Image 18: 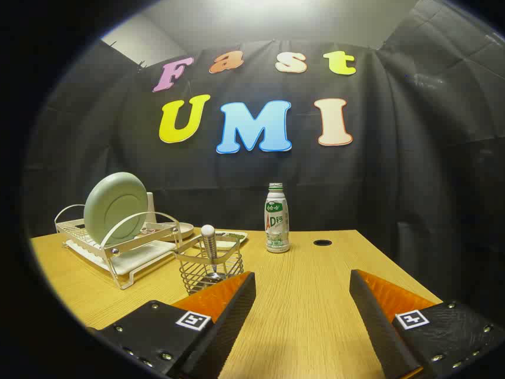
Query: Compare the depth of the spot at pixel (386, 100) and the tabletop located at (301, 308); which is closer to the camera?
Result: tabletop located at (301, 308)
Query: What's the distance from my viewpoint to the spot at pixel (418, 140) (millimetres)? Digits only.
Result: 540
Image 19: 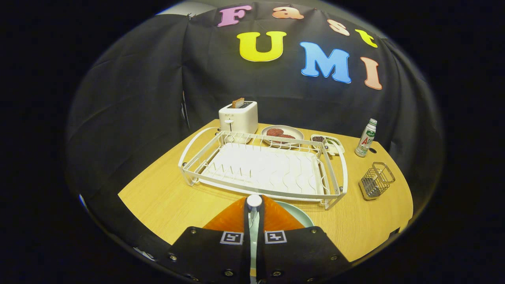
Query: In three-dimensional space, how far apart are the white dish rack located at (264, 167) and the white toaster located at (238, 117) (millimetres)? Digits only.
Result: 232
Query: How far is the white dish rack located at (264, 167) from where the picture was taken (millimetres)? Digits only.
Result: 409
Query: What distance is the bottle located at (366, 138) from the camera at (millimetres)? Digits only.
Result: 412
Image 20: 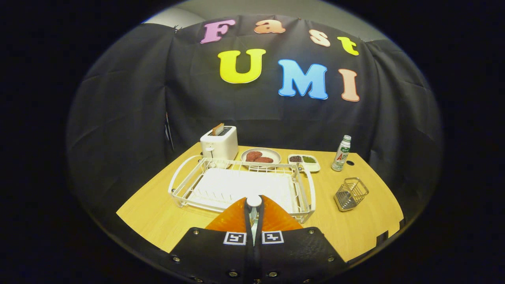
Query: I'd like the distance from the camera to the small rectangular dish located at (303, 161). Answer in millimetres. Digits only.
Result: 639
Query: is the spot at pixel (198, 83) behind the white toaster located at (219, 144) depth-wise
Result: Yes.
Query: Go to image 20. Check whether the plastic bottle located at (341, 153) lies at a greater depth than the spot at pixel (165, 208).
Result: Yes.
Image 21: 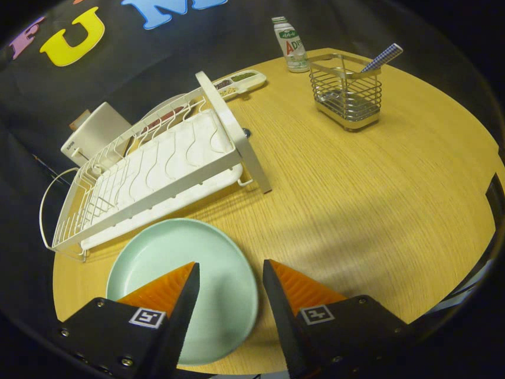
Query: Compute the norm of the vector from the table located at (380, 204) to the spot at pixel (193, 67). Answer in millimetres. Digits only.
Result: 788
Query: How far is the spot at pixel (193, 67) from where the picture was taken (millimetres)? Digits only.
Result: 587
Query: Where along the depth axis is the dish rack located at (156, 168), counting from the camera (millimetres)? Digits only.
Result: 329
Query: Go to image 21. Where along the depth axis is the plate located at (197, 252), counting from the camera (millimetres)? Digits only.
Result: 196
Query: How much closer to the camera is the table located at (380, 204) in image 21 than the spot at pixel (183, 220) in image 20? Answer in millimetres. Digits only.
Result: 116
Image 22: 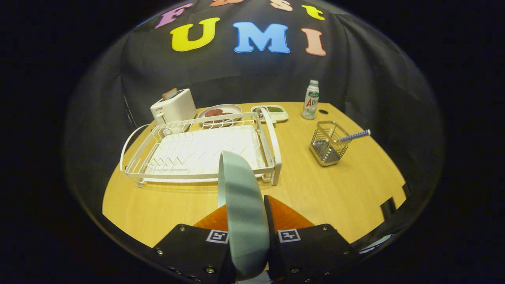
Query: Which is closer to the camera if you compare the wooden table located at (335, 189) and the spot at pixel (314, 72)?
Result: wooden table located at (335, 189)
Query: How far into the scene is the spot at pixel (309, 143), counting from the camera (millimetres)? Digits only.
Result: 406
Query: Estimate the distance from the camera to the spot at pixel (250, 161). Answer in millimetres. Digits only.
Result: 342
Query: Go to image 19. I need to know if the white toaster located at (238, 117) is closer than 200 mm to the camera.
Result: No.
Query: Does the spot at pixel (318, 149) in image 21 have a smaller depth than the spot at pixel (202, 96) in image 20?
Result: Yes.
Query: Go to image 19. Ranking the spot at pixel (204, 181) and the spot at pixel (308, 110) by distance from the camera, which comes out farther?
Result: spot at pixel (308, 110)
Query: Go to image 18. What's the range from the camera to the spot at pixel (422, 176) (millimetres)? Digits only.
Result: 527
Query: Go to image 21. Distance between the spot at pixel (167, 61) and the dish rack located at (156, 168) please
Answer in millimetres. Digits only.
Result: 568
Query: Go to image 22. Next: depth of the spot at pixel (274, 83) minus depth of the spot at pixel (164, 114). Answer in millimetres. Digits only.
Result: 356
